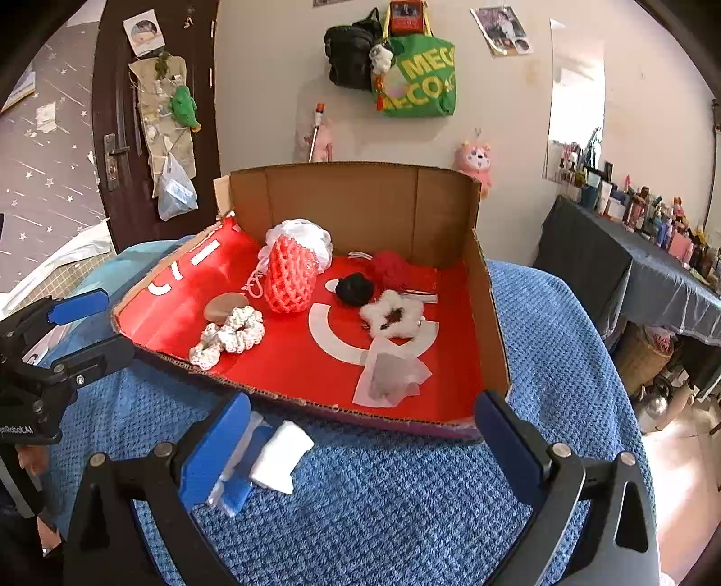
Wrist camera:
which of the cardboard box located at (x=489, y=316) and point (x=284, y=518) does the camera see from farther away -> The cardboard box located at (x=489, y=316)
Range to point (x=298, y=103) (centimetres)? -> About 104.2 cm
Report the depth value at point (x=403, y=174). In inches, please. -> About 12.2 in
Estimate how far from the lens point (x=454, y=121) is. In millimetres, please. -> About 940 mm
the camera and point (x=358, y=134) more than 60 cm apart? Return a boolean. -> True
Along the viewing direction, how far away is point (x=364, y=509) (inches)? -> About 5.7 in
